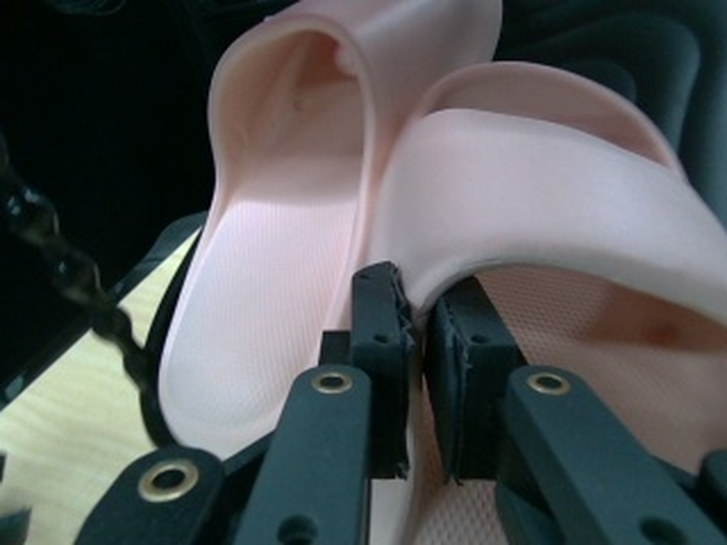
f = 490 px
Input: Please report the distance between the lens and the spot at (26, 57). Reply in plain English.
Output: Roughly 102.5 cm from the viewpoint.
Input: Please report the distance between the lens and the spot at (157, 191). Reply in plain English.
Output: Roughly 137.7 cm from the viewpoint.
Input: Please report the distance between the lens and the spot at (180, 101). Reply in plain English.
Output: Roughly 132.2 cm from the viewpoint.
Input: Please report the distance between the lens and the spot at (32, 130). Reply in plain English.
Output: Roughly 108.6 cm from the viewpoint.
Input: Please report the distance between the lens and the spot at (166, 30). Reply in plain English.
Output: Roughly 122.1 cm from the viewpoint.
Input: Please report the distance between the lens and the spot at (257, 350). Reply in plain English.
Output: Roughly 18.6 cm from the viewpoint.
